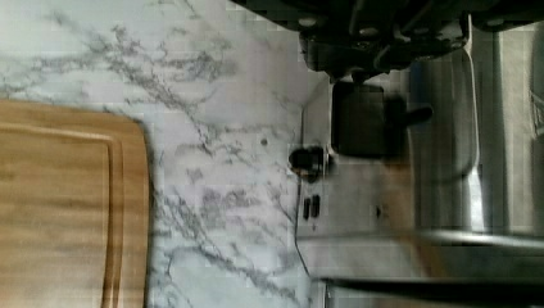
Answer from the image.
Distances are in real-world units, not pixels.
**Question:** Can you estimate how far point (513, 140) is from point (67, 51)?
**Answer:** 308mm

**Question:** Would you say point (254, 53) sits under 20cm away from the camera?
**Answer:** no

